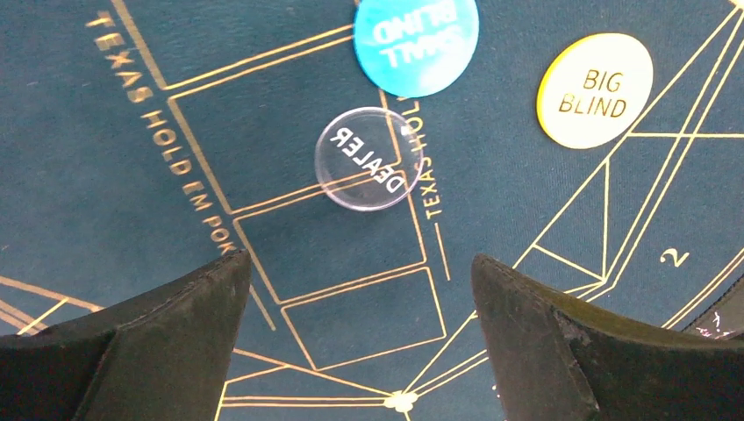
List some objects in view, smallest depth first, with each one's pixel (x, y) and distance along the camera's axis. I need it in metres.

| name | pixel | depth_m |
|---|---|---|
| blue round button | [409, 48] | 0.154 |
| yellow white round button | [595, 89] | 0.167 |

